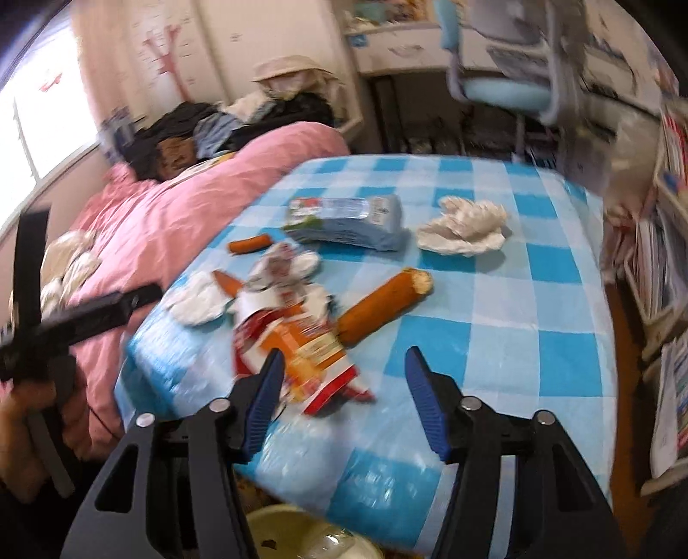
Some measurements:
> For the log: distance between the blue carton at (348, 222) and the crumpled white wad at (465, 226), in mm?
110 mm or so.
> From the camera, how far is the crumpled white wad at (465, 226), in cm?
About 22.3 cm.
